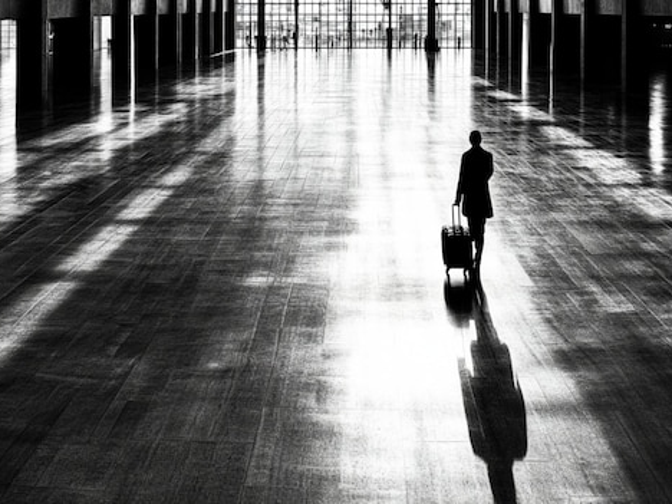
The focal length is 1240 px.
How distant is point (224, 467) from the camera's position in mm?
8273

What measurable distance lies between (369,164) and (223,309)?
12174 millimetres

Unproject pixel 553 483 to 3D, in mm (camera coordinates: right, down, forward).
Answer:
(1400, 1488, 7965)

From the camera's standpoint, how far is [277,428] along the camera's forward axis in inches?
358

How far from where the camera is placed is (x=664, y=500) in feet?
25.1

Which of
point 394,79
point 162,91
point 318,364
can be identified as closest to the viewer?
point 318,364

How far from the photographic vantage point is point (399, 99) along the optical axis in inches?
1644

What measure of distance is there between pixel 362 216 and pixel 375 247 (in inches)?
95.5

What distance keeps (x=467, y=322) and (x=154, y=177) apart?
11.6m

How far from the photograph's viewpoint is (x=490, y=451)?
8578mm

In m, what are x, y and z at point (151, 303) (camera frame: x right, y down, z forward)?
(-1.94, 0.54, 13.04)

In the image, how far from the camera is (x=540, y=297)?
13.3 meters

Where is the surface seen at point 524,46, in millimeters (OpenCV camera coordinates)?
(11375, -12370, 74562)

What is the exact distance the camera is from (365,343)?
11.5 metres

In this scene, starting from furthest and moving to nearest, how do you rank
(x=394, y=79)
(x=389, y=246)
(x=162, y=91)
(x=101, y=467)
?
(x=394, y=79) > (x=162, y=91) > (x=389, y=246) > (x=101, y=467)

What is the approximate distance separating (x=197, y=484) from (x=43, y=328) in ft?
14.9

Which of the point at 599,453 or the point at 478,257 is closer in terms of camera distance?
the point at 599,453

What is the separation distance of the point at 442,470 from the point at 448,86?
134ft

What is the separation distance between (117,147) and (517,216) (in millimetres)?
11893

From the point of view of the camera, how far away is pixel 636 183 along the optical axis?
21.7 m

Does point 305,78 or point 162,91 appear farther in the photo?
point 305,78

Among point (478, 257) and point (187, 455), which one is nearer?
point (187, 455)

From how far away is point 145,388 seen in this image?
10.1 m
